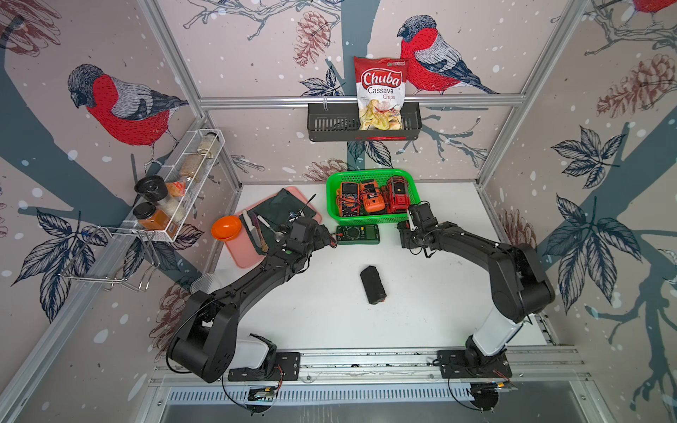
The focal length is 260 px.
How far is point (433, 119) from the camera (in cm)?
105.6
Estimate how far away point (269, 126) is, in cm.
106.1
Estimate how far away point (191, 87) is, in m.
0.888
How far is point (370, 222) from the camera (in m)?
1.052
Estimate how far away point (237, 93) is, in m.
0.934
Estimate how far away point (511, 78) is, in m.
0.915
